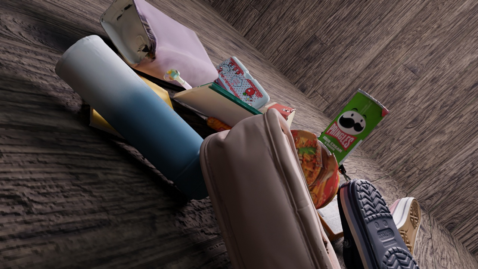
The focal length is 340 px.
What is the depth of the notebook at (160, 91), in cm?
50.3
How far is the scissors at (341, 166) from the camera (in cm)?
85.9
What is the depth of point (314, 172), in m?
0.532
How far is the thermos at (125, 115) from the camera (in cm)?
39.5
